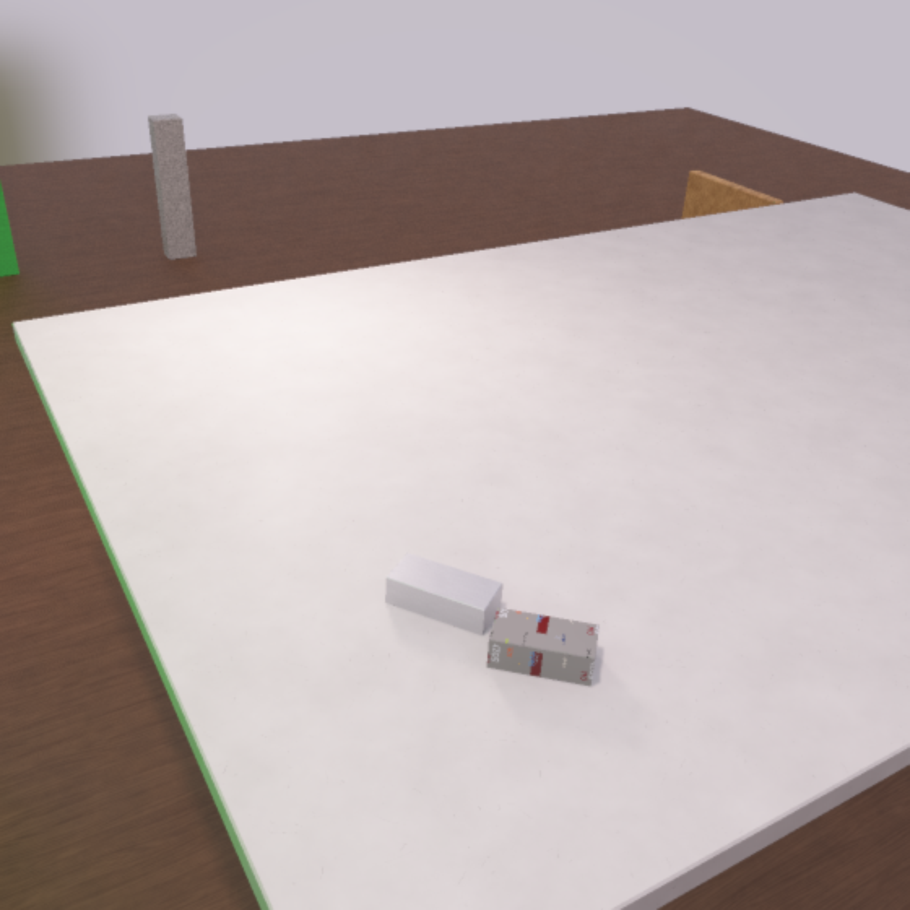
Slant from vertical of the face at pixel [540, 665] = 0°
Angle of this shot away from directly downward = 59°
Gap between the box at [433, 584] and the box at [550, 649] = 1 cm
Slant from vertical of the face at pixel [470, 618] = 0°
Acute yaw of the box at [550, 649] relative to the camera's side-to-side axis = 12°
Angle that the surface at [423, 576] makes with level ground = 0°
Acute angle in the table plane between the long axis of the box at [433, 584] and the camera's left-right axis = 25°
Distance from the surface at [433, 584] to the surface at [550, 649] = 13 cm
